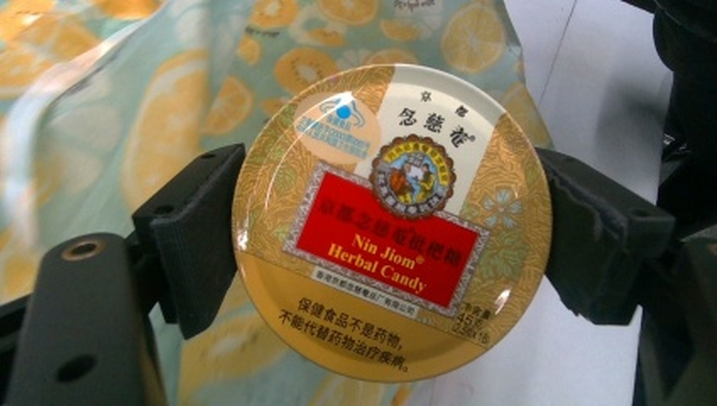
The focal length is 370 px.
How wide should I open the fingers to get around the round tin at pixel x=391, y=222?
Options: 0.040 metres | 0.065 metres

0.065 metres

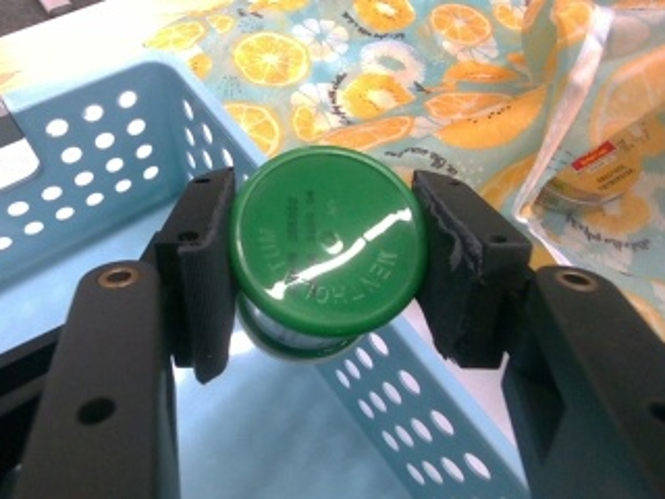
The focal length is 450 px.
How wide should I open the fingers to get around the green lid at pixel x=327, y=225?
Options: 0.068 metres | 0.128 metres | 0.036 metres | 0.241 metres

0.036 metres

